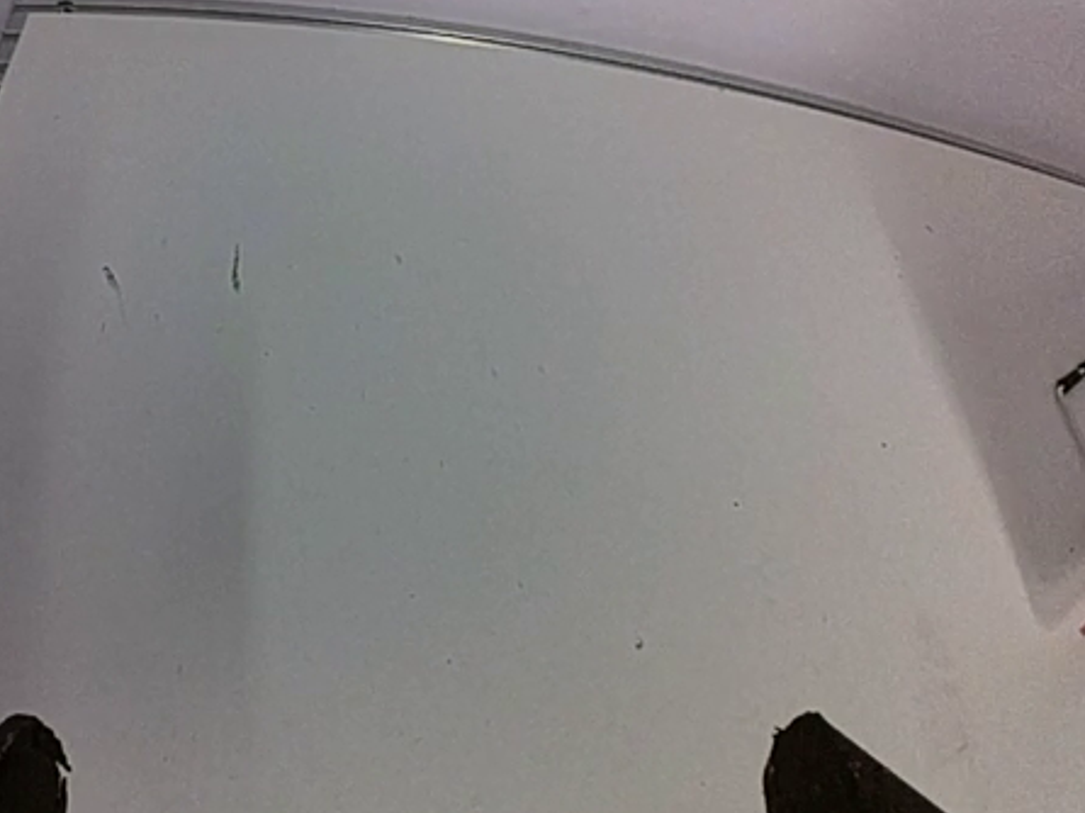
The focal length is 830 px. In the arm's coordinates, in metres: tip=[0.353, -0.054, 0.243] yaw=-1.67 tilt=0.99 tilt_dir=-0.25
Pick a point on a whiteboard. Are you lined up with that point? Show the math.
Whiteboard: at (429, 436)
Going straight down, the gripper lands at: (290, 777)
Error right in the image ~ 0.057 m
Error up in the image ~ 0.155 m
Image right, in the arm's axes = (cos(yaw), sin(yaw)) = (cos(-1.67), sin(-1.67)) = (-0.099, -0.995)
Image up, in the arm's axes = (-sin(yaw), cos(yaw)) = (0.995, -0.099)
Move = error right * image right + error up * image up = 0.057 * (-0.099, -0.995) + 0.155 * (0.995, -0.099) = (0.149, -0.072) m
Goal = tip + move = (0.353, -0.054) + (0.149, -0.072) = (0.502, -0.126) m
Distance to move = sqrt(0.149**2 + (-0.072)**2) = 0.165 m
Lined up (within 0.02 m)? 0.165 >= 0.02, so no
